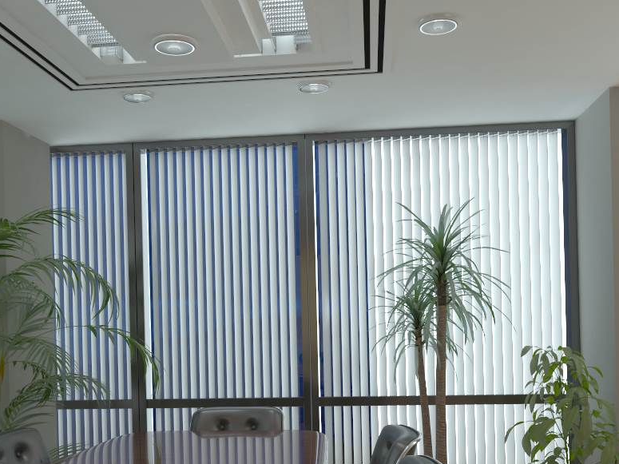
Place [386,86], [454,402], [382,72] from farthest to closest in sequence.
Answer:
[454,402], [386,86], [382,72]

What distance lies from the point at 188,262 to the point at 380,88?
235cm

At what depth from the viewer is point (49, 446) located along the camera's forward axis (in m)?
5.85

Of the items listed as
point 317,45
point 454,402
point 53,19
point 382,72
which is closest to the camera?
point 53,19

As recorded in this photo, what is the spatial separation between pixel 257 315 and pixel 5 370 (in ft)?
6.83

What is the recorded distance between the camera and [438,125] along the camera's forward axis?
6038 millimetres

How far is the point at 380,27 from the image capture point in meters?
3.99

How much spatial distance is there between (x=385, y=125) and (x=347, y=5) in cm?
233

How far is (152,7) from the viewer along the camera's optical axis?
128 inches

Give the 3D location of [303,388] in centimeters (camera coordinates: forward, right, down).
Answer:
(607, -6, 137)

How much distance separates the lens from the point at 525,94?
17.3ft

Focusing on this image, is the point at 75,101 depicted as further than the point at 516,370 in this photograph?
No

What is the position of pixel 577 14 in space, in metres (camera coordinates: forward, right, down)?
(3.91, 1.42, -1.14)

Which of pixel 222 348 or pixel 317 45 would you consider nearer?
pixel 317 45

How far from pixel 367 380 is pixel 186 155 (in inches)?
100

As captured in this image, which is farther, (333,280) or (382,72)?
(333,280)

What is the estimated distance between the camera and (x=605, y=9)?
3863 millimetres

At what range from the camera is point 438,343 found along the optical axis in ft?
16.5

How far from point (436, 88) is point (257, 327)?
249cm

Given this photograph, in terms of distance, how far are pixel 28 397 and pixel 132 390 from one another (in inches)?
58.3

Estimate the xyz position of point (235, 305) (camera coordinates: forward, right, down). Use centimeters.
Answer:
(618, -66, 65)

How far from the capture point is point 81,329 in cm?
631

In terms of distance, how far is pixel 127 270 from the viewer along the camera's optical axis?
628cm
